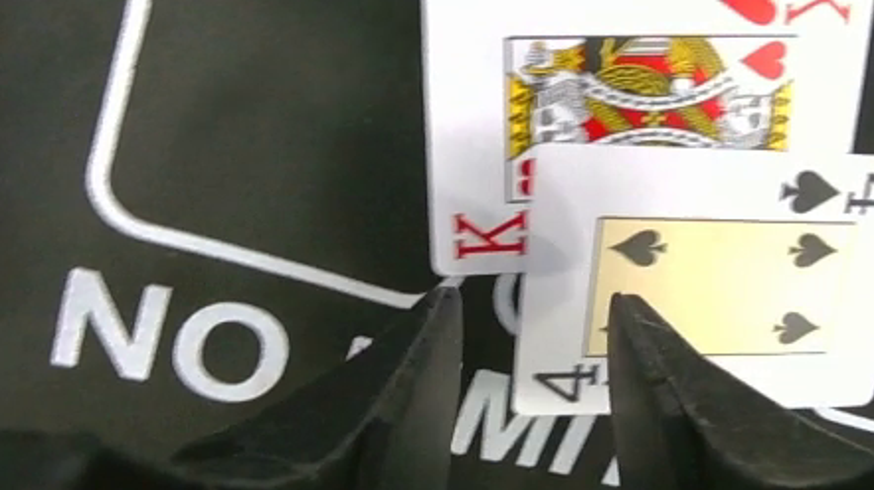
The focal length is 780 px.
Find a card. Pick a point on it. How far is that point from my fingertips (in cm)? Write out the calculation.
Where the fingertips would meet: at (534, 306), depth ≈ 14.9 cm
Card: at (546, 48), depth ≈ 14.6 cm
Forward = object depth - fingertip depth = 14.6 - 14.9 = -0.3 cm
Right of the fingertips ≈ 0.2 cm
Down from the fingertips ≈ -4.9 cm
Straight-line distance = sqrt(forward^2 + right^2 + down^2) = sqrt((-0.3)^2 + 0.2^2 + (-4.9)^2) = 4.9 cm
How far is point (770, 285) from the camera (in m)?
0.172
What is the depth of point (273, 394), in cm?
16.1
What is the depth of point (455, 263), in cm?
15.7
